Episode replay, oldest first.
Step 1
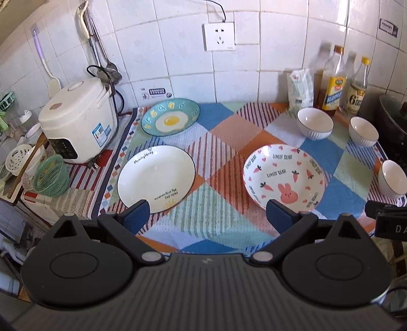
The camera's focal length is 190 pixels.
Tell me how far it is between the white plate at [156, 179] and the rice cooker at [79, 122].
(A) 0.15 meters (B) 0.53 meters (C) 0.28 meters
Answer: (C)
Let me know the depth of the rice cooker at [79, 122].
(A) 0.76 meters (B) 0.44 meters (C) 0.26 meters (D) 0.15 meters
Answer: (B)
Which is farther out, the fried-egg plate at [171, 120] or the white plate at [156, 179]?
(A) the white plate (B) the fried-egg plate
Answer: (B)
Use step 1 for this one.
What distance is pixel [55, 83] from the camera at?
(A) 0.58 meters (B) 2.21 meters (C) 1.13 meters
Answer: (A)
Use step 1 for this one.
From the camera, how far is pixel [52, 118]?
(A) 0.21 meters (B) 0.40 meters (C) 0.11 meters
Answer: (B)
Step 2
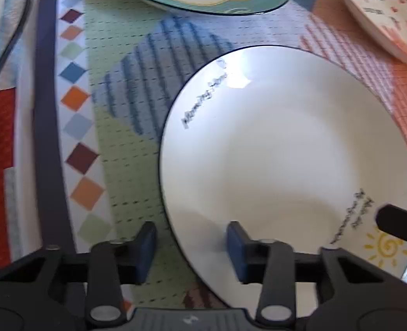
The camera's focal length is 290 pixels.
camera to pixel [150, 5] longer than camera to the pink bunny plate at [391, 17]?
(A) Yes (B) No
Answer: (B)
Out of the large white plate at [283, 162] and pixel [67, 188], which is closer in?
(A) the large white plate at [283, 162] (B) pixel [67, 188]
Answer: (B)
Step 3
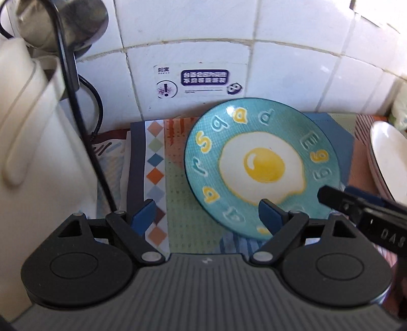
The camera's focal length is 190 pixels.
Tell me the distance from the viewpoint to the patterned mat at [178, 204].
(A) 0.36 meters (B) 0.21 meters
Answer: (B)
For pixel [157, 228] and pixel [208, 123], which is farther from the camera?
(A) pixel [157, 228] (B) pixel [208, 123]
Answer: (B)
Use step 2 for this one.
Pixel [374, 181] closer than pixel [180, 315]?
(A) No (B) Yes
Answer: (A)
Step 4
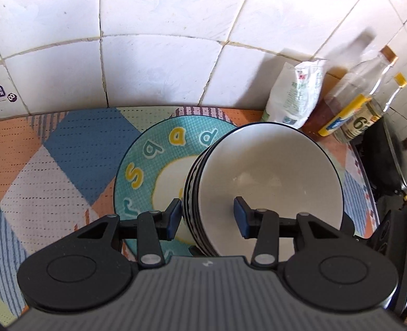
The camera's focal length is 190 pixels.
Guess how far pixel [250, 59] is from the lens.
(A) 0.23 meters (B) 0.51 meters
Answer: (A)
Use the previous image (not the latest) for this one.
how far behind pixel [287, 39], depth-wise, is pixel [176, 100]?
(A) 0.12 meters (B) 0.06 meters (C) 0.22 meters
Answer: (B)
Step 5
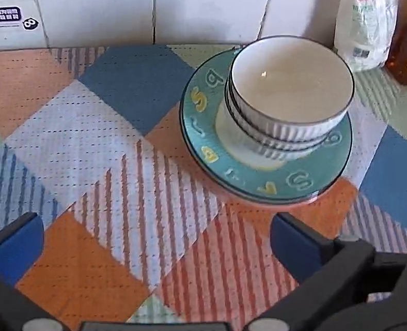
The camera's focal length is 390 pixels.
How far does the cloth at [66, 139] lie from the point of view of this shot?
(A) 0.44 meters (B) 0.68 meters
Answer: (A)
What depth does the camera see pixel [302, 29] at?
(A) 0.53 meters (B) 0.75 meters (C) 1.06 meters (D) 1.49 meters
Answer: (A)
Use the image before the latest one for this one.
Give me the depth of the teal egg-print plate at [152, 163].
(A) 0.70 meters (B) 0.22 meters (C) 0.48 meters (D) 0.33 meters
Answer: (B)
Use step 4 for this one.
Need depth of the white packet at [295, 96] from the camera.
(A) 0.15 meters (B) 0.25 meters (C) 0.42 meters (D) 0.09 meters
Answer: (B)
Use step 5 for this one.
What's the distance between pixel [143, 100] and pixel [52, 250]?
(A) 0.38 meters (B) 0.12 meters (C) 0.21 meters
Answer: (C)
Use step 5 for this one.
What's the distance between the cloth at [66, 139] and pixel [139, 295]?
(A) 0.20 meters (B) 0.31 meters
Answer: (A)
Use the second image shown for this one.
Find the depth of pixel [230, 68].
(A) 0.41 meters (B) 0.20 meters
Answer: (B)
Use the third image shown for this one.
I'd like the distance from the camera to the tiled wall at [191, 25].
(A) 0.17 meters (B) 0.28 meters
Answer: (A)
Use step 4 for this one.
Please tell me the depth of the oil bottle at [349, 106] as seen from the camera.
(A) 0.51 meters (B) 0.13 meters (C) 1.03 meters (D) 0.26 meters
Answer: (D)
